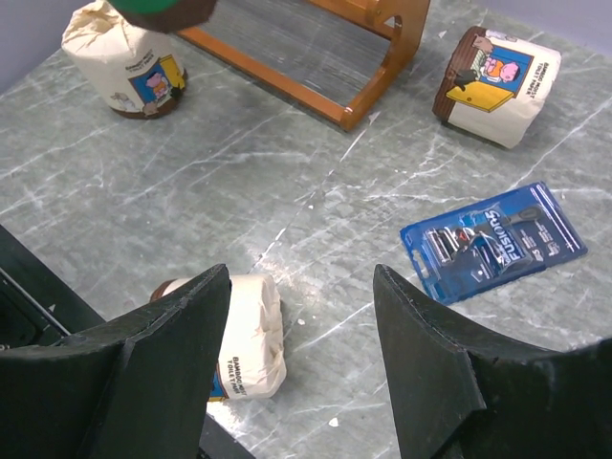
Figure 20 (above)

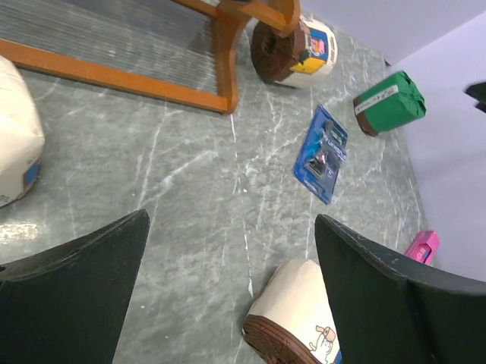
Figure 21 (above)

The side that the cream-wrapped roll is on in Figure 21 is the left.
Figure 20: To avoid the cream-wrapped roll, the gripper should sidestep left.
